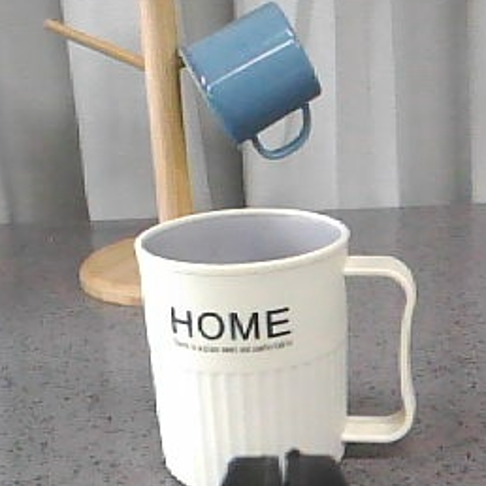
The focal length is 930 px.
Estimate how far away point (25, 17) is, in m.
0.745
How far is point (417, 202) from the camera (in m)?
0.770
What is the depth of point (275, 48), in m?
0.565
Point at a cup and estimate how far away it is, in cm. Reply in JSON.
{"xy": [253, 70], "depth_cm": 56.1}
